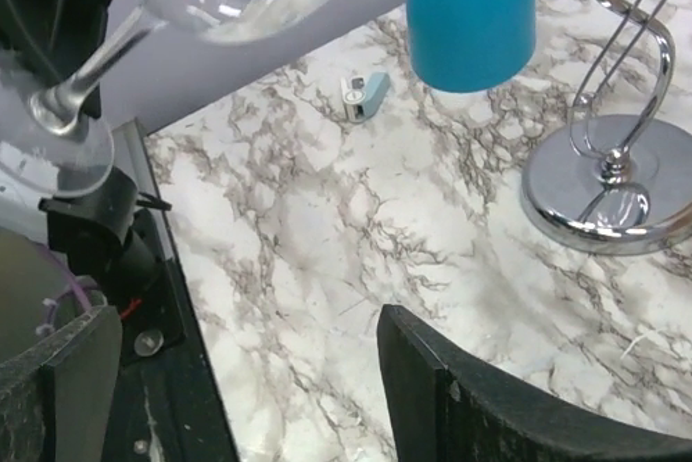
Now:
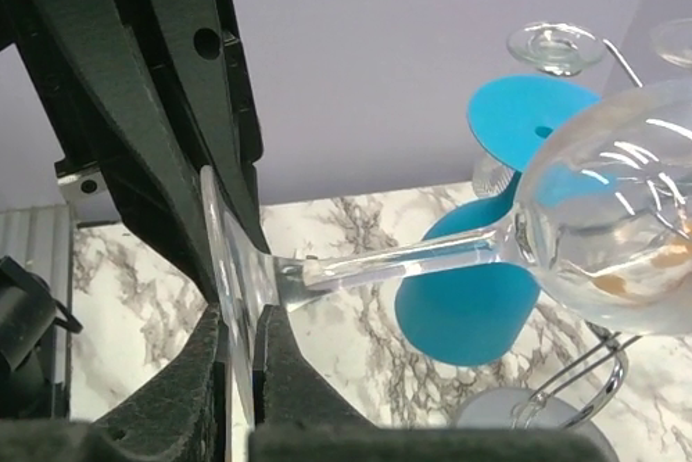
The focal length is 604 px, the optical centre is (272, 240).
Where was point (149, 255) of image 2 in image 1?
[212, 133]
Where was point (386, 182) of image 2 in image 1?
out of view
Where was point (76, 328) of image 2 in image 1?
[166, 206]
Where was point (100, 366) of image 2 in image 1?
[198, 235]
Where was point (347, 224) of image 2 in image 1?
[386, 40]
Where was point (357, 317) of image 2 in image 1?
[414, 116]
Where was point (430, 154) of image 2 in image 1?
out of view
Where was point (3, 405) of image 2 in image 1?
[128, 285]
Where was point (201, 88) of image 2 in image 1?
moved
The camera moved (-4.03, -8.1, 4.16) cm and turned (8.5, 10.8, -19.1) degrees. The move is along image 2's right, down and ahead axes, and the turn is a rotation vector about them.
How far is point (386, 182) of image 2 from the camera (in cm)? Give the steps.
In image 1: out of view, so can't triangulate
Estimated depth ≈ 86.4 cm
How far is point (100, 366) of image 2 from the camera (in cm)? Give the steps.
In image 1: (198, 235)
Lens distortion: small
With the camera's turn undone = (198, 235) rotated by (-8.5, -10.8, 19.1) degrees = (70, 281)
Shift in y = 281 − 366 = -85 px
Pixels from centre = 281 − 240 = 41 px
Depth = (focal length × move down − pixels from centre × move ahead) ÷ shift = (604 × (-8.1) − 41 × 4.16) ÷ (-85) = (-4892.4 − 170.56) ÷ (-85) = -5062.96 ÷ (-85) = 59.6 cm
